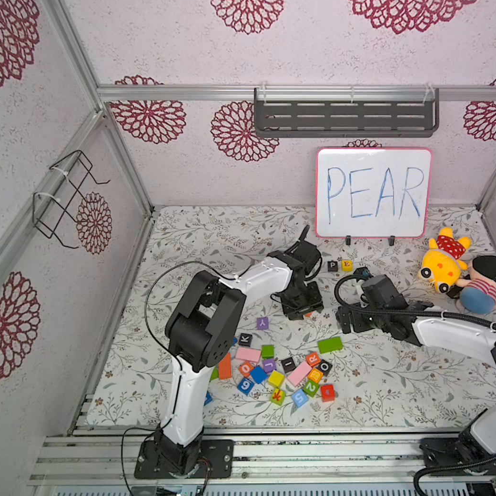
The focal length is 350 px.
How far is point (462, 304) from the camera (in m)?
0.987
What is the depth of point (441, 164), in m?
1.156
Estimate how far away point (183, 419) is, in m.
0.610
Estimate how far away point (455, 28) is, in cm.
84.3
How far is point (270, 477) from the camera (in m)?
0.741
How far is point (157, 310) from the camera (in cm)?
98.5
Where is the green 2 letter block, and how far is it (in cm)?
(310, 388), 83.9 cm
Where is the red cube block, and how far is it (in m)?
(328, 393), 0.821 m
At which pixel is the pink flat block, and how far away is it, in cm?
(251, 354), 89.4 cm
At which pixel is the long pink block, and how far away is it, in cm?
(301, 371), 87.0 cm
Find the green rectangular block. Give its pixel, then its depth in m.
(331, 344), 0.922 m
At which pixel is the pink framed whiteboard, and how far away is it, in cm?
(361, 192), 108.6 cm
